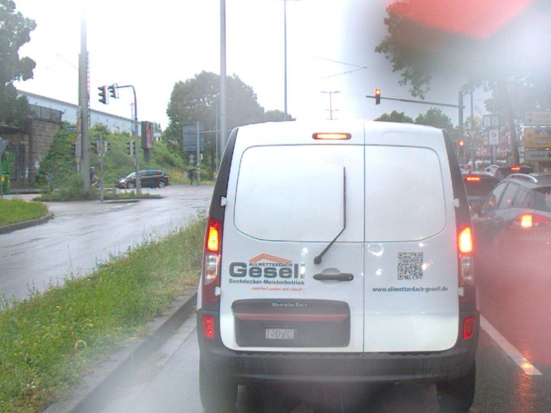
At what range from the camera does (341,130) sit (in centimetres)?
551

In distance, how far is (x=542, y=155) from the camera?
140ft

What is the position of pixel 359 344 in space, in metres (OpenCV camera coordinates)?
(0.49, 0.77, 5.46)

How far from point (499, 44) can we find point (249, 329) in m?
30.4

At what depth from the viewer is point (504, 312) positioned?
17.8 feet

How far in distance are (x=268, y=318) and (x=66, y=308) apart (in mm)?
4289

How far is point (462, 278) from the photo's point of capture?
18.0 ft

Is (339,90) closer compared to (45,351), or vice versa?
(339,90)

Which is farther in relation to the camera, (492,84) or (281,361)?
(492,84)

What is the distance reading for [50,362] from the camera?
6215 millimetres

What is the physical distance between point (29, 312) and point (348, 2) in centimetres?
523

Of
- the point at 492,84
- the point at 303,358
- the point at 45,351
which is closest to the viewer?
the point at 303,358

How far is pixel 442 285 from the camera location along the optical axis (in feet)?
17.8

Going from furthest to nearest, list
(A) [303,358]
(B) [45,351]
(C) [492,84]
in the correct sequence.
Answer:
(C) [492,84] > (B) [45,351] > (A) [303,358]

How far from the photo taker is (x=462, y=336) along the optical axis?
549 cm

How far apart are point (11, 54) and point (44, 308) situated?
26040 millimetres

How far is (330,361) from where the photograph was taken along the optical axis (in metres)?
5.44

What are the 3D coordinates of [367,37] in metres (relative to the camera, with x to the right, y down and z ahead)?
(0.54, -0.94, 5.45)

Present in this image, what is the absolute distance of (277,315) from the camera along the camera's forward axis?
551 centimetres

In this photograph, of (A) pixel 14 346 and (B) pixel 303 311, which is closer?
(B) pixel 303 311

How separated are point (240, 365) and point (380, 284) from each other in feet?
3.03

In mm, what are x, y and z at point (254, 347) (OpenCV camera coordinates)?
(-122, 779, 5519)

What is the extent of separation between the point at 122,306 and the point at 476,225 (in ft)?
12.3
